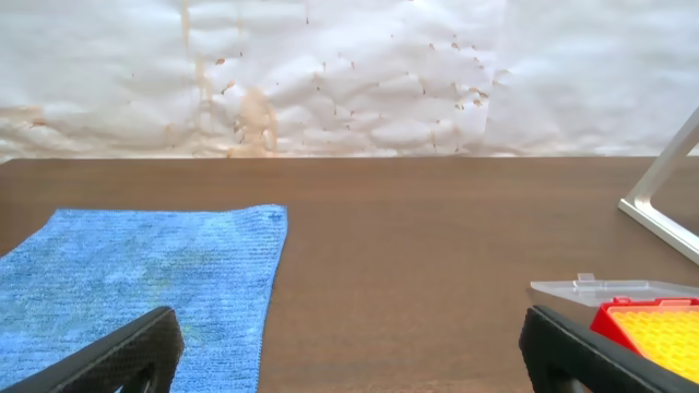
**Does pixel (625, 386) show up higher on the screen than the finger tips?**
No.

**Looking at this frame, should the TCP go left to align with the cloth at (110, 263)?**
Yes.

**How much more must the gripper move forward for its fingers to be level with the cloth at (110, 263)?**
21.2 centimeters.

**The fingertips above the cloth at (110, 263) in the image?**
No.

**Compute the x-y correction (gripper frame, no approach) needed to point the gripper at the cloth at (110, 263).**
Left by 25.7 centimeters, down by 15.2 centimeters.

